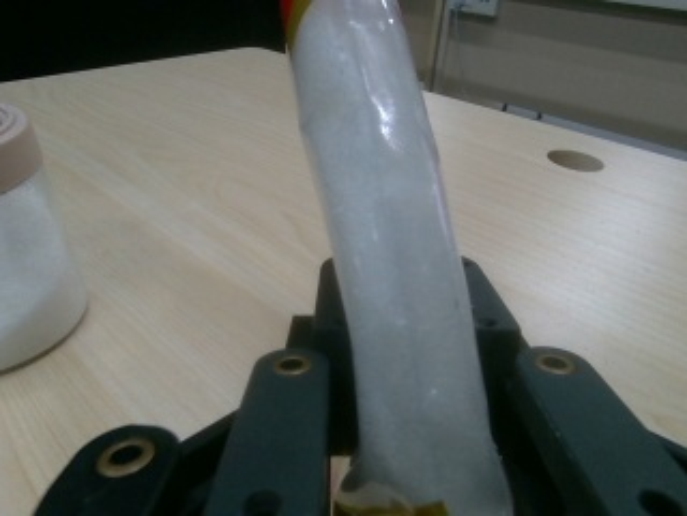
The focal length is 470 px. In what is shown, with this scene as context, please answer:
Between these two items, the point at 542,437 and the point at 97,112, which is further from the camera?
the point at 97,112

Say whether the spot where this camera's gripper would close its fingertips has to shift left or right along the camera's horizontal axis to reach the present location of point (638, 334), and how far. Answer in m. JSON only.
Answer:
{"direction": "right", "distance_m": 0.131}

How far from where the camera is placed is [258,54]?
2.088 ft

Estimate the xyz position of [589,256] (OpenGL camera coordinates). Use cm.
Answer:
(14.4, 0.1, -27.0)

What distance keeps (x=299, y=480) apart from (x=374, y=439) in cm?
1.9

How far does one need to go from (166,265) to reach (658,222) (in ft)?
1.013

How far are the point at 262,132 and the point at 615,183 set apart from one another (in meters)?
0.288

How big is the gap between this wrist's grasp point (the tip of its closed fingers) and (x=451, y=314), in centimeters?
4.4

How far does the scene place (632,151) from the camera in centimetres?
39.5

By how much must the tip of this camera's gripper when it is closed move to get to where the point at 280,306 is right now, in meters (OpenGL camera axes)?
(-0.042, -0.017, -0.121)

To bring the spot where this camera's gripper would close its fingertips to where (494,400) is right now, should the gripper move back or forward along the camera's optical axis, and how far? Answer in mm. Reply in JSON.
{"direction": "back", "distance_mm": 35}

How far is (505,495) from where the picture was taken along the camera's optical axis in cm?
6.8

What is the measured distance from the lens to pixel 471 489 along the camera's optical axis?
0.219ft

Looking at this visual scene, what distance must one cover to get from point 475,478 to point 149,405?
6.11 inches

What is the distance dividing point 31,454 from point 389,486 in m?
0.161

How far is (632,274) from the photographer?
0.257 meters

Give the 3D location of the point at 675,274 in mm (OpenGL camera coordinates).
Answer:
(187, -9, -258)

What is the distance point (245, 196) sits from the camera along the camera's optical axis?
0.321 metres

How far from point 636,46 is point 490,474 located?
128.8 cm

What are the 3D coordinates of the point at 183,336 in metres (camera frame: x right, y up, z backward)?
(-0.073, -0.036, -0.216)

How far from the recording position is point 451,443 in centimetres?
6.7

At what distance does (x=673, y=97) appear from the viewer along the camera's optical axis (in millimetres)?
1045

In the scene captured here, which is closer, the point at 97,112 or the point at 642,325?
the point at 642,325

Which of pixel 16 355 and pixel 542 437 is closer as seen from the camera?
pixel 542 437

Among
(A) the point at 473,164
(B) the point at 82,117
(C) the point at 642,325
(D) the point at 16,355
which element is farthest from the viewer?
(B) the point at 82,117

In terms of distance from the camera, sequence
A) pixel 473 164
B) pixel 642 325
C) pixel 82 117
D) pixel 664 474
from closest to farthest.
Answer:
pixel 664 474 → pixel 642 325 → pixel 473 164 → pixel 82 117

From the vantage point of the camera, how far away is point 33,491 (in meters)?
0.158
